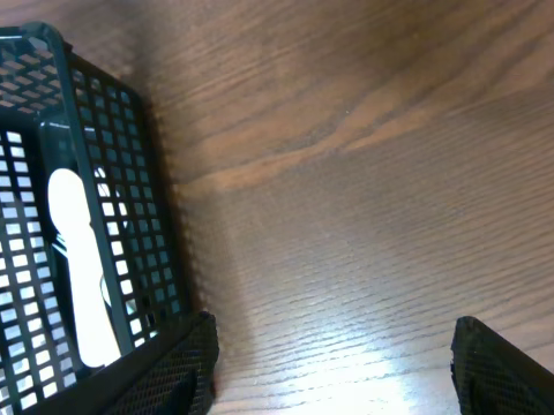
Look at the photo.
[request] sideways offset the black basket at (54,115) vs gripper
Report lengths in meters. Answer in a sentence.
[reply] The side offset from the fingertips to the black basket at (54,115) works out to 0.229 meters to the left.
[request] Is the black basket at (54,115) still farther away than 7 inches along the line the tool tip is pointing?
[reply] yep
